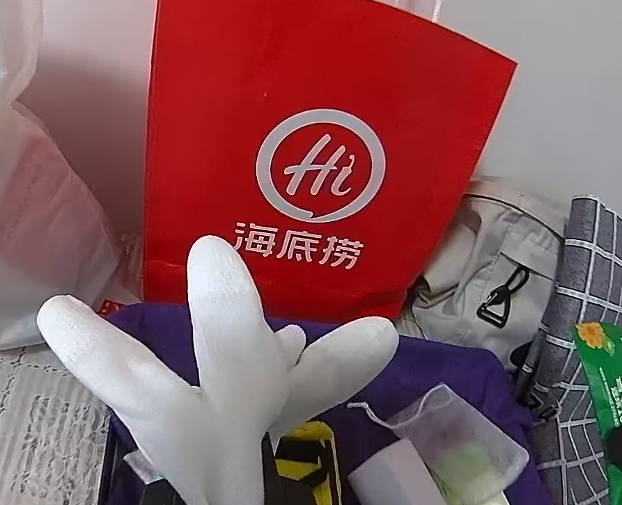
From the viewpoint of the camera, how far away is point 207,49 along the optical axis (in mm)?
221

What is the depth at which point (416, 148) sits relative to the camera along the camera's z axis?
0.913 feet

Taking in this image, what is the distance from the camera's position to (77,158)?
1.116ft

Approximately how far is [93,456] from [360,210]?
24.9 cm

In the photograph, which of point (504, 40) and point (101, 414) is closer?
point (101, 414)

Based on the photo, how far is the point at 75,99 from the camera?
0.317m

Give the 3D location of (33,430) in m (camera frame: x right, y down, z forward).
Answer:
(-0.184, 0.115, 0.223)

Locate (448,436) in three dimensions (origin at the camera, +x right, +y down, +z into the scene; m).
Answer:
(0.114, 0.137, 0.303)

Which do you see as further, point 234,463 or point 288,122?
point 288,122

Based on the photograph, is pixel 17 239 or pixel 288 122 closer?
pixel 17 239

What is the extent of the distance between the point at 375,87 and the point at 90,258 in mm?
227

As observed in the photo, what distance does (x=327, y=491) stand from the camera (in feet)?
0.803

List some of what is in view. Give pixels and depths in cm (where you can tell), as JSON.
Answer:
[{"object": "purple cloth bag", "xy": [441, 382], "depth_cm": 35.3}, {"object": "white mesh pouch", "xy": [448, 438]}, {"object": "white roll", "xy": [400, 494], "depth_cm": 22.8}, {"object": "red paper bag", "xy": [323, 132], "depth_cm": 26.3}, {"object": "white knit glove", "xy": [212, 369], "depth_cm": 10.6}]

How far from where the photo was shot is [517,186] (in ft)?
1.151

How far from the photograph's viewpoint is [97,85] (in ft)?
1.036

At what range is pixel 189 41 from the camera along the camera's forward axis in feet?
0.708

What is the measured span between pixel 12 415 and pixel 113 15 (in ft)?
1.048

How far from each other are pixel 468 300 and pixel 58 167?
0.355 meters
